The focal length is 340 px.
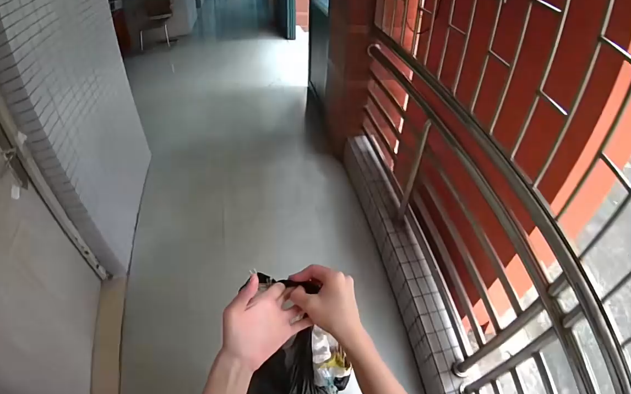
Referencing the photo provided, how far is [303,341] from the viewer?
0.474 meters

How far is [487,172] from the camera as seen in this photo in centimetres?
108.9

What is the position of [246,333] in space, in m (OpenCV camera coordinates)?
(-0.079, 0.158, 0.365)

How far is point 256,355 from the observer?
37.0 cm

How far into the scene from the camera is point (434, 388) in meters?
1.262

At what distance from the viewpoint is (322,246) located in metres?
2.081

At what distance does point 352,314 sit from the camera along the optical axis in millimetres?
399

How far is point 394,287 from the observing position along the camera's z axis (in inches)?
67.89

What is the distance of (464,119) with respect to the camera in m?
1.150

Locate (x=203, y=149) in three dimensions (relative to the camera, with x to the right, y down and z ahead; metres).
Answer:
(-0.803, -0.357, 2.356)

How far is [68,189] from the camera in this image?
47.67 inches

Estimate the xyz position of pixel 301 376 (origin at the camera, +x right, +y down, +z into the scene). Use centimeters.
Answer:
(-2.1, 29.8, 50.9)
